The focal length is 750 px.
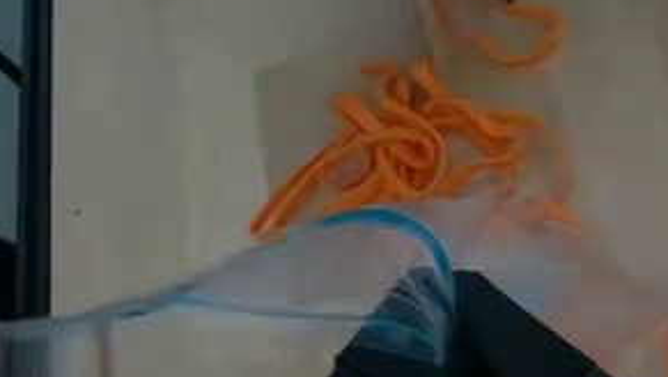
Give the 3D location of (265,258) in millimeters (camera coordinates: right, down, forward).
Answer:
(-29, 30, 317)

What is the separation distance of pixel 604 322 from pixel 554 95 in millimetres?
93

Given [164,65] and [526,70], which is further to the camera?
[164,65]

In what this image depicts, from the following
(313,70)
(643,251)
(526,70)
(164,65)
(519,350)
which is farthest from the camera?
(164,65)

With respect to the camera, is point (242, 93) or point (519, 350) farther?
point (242, 93)

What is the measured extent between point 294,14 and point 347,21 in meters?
0.03

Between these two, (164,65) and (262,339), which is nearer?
(262,339)

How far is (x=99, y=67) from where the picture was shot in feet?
1.32

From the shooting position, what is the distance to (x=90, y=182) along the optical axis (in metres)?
0.37

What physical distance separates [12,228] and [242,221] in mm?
135

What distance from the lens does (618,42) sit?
0.29 m

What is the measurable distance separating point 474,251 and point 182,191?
14.2cm

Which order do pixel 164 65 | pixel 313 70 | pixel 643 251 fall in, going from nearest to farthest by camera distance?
pixel 643 251 < pixel 313 70 < pixel 164 65

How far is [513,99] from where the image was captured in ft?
0.99

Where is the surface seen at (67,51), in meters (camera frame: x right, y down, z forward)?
(-0.147, -0.076, 0.415)

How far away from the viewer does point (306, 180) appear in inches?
12.67

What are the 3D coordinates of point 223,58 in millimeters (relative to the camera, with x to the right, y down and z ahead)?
(-54, -64, 369)

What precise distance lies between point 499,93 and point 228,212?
0.13 meters

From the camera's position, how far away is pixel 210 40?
0.38 m

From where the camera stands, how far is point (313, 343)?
0.974 ft

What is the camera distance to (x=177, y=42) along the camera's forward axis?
385 millimetres

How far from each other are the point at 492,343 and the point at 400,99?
9.79 inches

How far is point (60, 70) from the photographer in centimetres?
41.2
